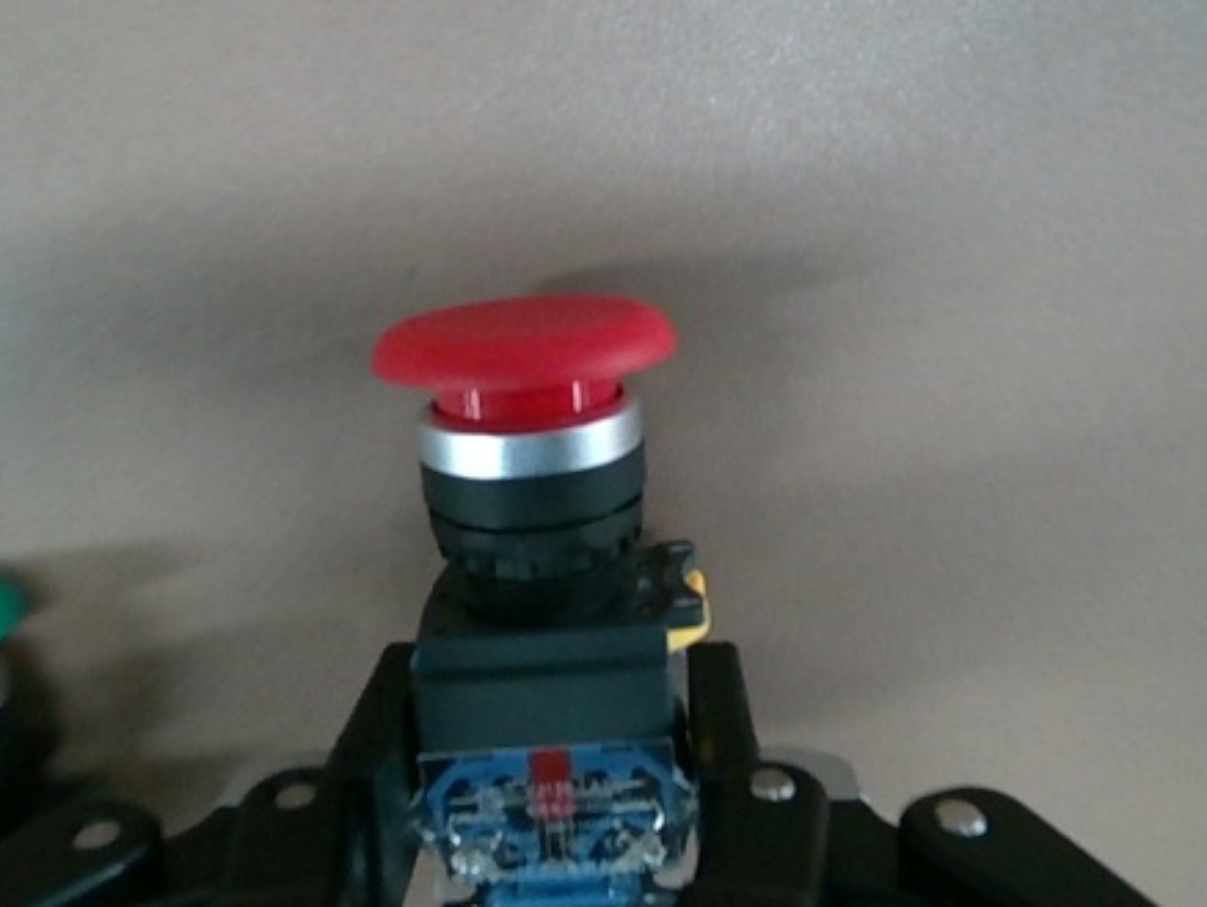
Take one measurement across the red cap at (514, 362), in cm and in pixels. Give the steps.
Physical size ~ 3.8 cm
Edge pixels: (373, 362), (657, 362)
Size in the image = 657 - 373 = 284 px
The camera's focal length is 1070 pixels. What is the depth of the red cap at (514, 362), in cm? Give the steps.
Depth = focal length * physical size / size in the image = 1070 * 3.8 / 284 = 14.3 cm
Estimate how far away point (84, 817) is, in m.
0.11
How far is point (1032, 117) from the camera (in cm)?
16.2
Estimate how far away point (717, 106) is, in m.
0.16
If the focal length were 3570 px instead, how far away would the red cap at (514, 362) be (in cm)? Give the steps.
Depth = focal length * physical size / size in the image = 3570 * 3.8 / 284 = 47.8 cm
